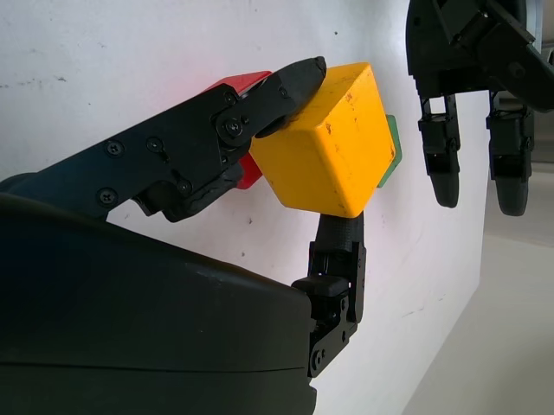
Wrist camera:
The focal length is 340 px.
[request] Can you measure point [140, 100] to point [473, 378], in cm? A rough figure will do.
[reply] 121cm
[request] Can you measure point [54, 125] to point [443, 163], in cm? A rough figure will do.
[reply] 28cm
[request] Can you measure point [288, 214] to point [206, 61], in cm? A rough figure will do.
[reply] 13cm
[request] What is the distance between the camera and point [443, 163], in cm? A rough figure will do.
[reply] 29cm
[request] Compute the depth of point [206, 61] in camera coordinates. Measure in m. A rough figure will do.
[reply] 0.20m
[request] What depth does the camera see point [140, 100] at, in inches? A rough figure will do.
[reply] 7in
